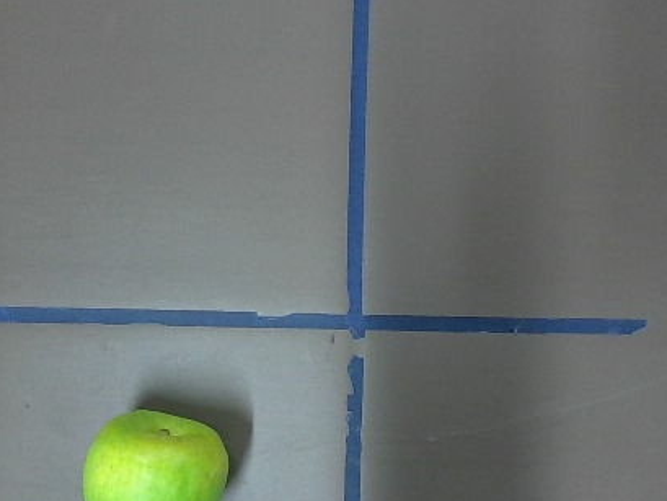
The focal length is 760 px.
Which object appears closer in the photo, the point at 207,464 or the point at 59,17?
the point at 207,464

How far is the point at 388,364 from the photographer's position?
480 millimetres

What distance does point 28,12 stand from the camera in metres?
0.486

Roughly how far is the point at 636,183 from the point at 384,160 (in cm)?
16.0

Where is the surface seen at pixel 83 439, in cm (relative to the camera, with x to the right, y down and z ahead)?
(-16.0, 12.2, 48.9)

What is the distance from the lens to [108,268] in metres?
0.486

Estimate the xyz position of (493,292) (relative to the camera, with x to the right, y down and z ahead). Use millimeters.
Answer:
(102, 27, 476)

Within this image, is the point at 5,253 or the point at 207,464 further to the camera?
the point at 5,253

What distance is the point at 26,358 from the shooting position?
0.489 m

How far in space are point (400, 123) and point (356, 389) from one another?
6.74 inches

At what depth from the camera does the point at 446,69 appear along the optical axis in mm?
477

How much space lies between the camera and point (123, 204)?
0.485m

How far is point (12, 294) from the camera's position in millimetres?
488

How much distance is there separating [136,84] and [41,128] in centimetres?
6.6

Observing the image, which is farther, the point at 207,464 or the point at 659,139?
the point at 659,139

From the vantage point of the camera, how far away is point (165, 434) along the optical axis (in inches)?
17.28

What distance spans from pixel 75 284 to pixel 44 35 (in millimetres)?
157

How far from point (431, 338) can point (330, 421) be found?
0.084 meters

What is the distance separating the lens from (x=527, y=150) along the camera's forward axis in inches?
18.70

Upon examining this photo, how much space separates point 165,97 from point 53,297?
14.6cm

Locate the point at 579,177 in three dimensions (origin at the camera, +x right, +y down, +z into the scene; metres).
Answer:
(0.156, -0.046, 0.474)
